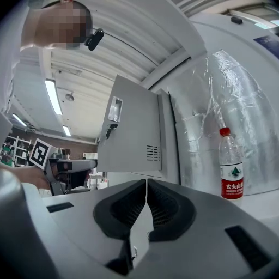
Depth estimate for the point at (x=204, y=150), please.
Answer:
Somewhere near 27 centimetres.
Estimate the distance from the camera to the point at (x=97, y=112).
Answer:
238 centimetres from the camera.
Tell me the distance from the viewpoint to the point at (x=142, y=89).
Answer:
The point at (x=142, y=89) sits about 38 centimetres away.
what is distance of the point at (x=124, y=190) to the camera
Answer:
The depth is 7 centimetres.
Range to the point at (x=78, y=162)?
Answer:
It's 18 centimetres away.
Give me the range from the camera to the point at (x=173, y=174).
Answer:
It's about 33 centimetres away.
